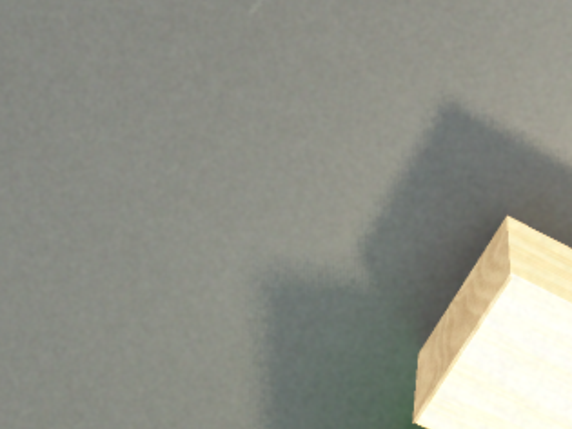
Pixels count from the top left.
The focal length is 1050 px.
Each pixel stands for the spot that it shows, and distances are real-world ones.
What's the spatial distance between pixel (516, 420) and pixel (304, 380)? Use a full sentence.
The distance of pixel (516, 420) from pixel (304, 380) is about 5.1 centimetres.
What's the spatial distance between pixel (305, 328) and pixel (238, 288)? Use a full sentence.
The distance of pixel (305, 328) from pixel (238, 288) is about 1.6 centimetres.
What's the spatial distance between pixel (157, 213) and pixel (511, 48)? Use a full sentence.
The distance of pixel (157, 213) from pixel (511, 48) is about 7.6 centimetres.
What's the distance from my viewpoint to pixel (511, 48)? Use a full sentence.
Relative to the camera, pixel (511, 48) sits at a depth of 18.6 centimetres.
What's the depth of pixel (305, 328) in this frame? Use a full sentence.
In camera coordinates, pixel (305, 328) has a depth of 21.8 centimetres.
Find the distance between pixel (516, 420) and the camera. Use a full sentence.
Pixel (516, 420) sits 19.1 centimetres from the camera.
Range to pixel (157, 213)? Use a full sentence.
The camera's distance to pixel (157, 213) comes out to 21.2 centimetres.
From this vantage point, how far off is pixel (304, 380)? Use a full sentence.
Relative to the camera, pixel (304, 380) sits at a depth of 22.4 centimetres.
